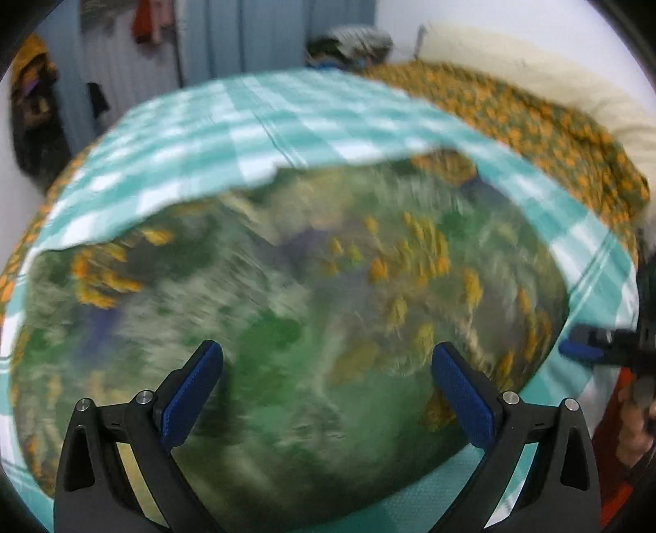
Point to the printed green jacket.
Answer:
(287, 320)

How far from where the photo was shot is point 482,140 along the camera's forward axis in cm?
55.3

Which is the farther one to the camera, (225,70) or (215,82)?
(225,70)

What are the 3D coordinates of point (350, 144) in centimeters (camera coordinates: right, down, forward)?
(4.3, -23.9, 42.6)

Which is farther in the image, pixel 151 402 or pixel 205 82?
pixel 205 82

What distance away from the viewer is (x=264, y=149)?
15.55 inches

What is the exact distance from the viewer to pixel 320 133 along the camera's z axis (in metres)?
0.455

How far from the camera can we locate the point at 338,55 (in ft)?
5.177

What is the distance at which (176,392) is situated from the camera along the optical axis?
0.072 m

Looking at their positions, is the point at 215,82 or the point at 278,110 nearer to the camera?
the point at 278,110

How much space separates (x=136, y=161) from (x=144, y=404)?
21.82 inches

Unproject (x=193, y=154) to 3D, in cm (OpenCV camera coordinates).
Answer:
(-24.7, -22.0, 38.7)

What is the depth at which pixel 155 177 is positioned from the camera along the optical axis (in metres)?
0.342

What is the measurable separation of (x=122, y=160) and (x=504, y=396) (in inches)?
27.58

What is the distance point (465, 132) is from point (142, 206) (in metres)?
0.790

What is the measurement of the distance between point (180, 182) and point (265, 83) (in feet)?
2.718

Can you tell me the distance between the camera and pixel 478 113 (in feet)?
2.123

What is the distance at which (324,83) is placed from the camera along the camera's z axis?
845 millimetres
